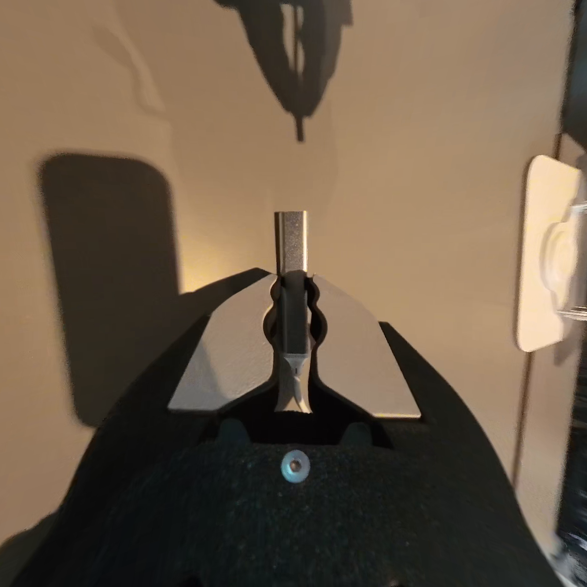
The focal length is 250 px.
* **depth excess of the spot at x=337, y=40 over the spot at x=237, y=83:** 1.0 in
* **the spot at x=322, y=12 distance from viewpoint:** 5.8 in
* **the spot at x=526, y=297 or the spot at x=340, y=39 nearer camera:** the spot at x=340, y=39
